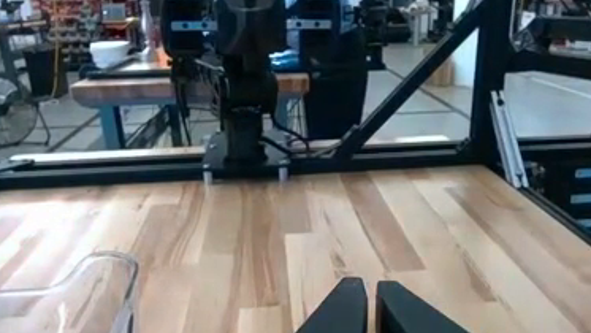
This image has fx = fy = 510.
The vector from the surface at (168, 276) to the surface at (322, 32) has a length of 31 centimetres.
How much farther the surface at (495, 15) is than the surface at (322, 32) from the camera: 10 centimetres.
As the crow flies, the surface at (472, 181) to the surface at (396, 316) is 64 centimetres.
